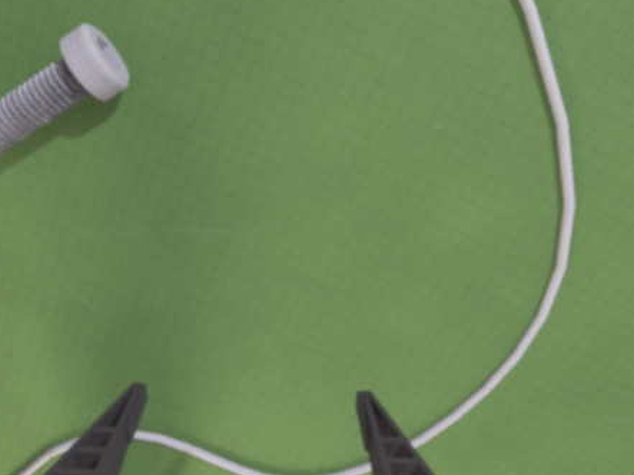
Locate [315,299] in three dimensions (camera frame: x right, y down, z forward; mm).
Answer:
(-1, 35, 277)

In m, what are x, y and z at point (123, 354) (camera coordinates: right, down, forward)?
(-0.113, 0.069, 0.281)

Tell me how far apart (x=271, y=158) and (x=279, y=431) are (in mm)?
169

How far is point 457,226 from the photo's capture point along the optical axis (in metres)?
0.268

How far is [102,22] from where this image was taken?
22.3 cm

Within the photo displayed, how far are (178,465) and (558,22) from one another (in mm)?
322

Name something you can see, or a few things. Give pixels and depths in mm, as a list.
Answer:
- bolt (43,96): 209 mm

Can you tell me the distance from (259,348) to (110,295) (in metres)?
0.090

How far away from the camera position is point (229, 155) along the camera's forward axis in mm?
247

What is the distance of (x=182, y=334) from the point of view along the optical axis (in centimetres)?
27.9

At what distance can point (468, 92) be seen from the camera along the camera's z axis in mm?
246

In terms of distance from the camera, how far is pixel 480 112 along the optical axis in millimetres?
250

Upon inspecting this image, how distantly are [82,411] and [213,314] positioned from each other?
0.108m

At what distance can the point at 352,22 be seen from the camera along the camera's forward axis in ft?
0.760

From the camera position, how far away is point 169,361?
28.5cm
